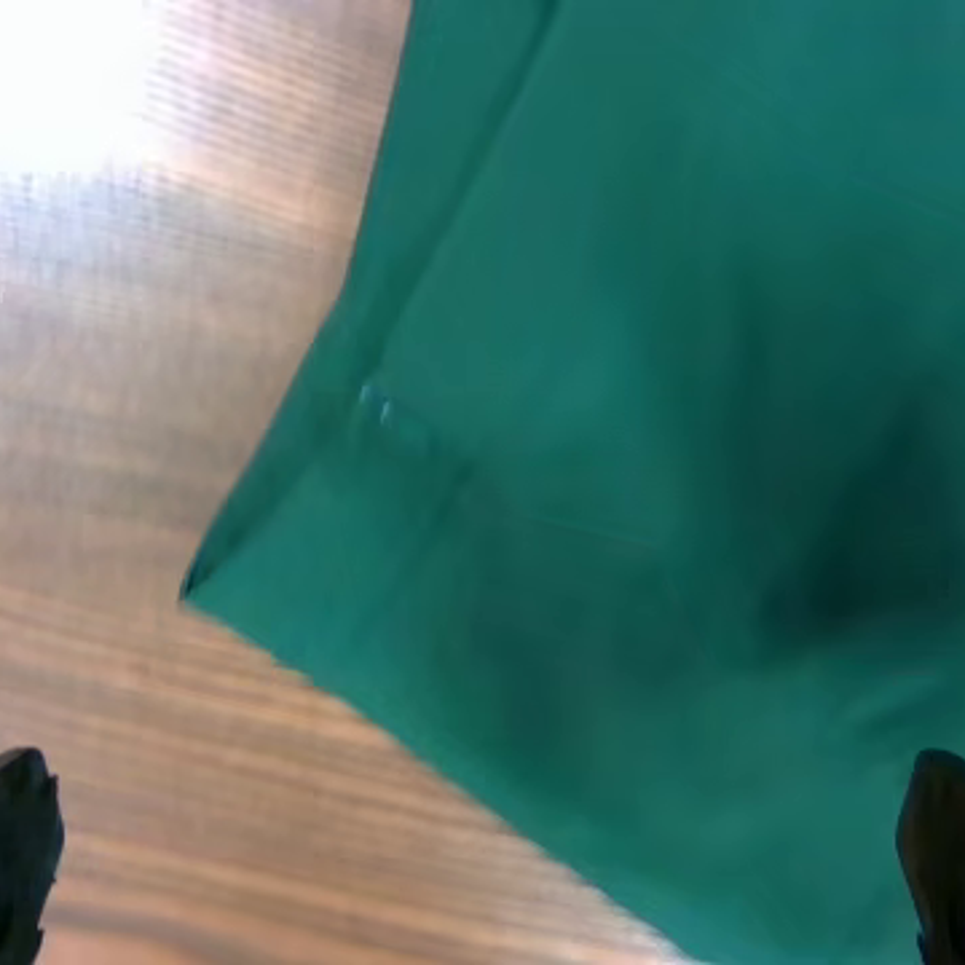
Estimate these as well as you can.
how far is the hand from the green cloth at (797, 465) at the finger tips
Measure in cm. Answer: 19.1
